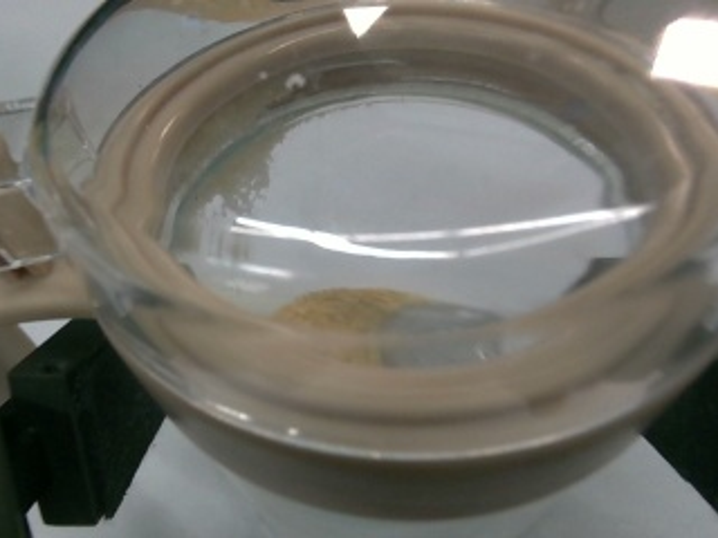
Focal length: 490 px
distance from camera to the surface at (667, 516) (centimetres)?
~11.3 cm
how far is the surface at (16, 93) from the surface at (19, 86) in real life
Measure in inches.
~0.3 in
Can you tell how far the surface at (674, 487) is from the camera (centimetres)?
~11.6 cm
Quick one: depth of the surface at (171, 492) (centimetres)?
~12.3 cm
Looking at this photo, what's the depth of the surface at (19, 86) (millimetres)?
~264 mm
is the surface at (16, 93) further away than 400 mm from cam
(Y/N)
N
